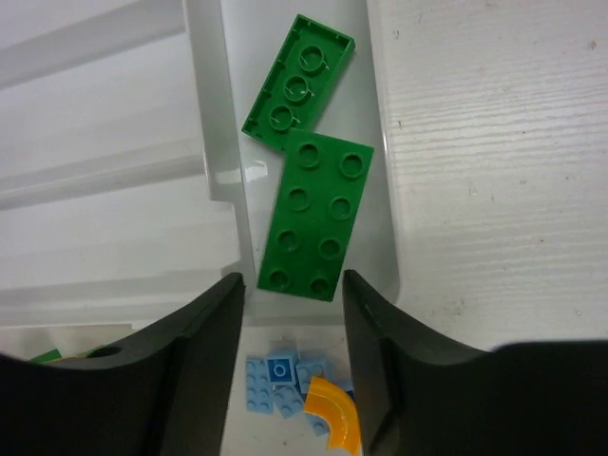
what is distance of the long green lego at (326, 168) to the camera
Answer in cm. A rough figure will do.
15 centimetres
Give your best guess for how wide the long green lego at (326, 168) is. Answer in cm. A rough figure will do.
3 centimetres
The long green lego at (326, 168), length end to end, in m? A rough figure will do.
0.06 metres
